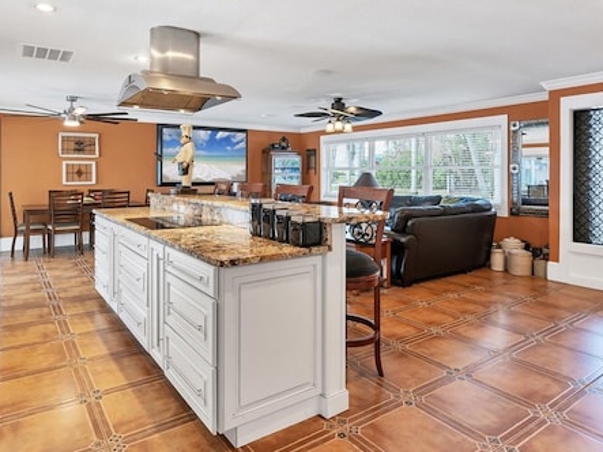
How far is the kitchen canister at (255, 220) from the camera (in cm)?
250.7
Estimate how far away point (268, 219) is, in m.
2.40
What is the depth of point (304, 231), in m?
2.12
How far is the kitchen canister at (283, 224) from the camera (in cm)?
227.5
